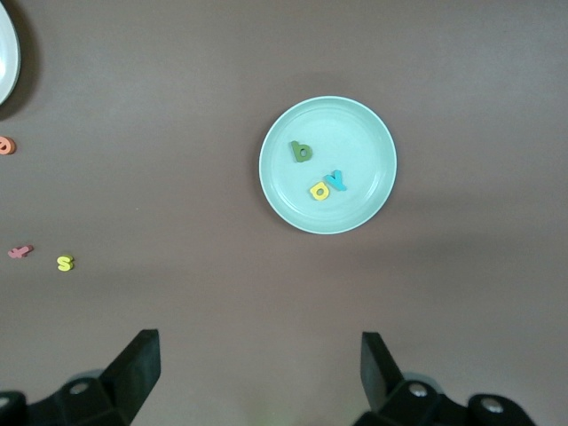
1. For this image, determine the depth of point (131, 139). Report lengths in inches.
19.9
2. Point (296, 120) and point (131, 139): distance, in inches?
9.6
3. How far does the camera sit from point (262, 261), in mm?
553
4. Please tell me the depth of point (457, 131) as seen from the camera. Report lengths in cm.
51.0
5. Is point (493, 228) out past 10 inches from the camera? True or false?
True.
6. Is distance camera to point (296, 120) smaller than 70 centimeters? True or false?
True.
